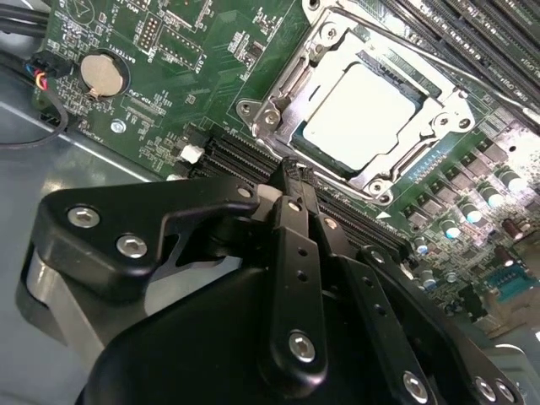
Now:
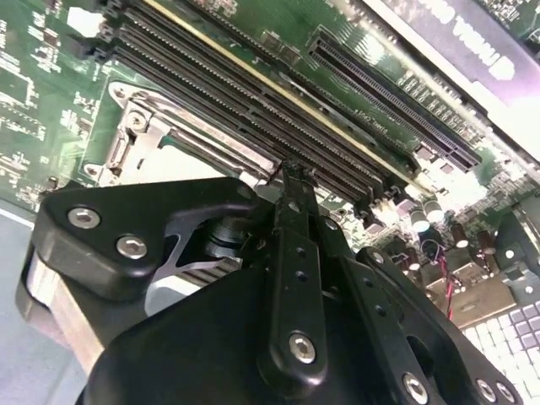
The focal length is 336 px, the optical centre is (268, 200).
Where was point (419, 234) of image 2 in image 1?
out of view
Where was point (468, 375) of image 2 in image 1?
on the gripper
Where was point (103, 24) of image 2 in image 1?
out of view
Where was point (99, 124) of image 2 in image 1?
[273, 48]
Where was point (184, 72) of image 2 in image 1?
out of view
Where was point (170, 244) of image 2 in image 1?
on the gripper
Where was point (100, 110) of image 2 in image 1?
[280, 29]
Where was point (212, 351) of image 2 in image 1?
on the gripper
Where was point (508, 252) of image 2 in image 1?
out of view
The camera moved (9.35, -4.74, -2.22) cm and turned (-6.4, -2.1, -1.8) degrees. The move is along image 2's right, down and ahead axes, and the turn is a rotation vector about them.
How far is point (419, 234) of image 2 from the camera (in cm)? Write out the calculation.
Same point in image 1: out of view, so can't triangulate
Depth by eye ≈ 18.6 cm
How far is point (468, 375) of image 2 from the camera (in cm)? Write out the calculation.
Same point in image 1: it moves with the camera, so can't triangulate
Depth by eye ≈ 7.8 cm
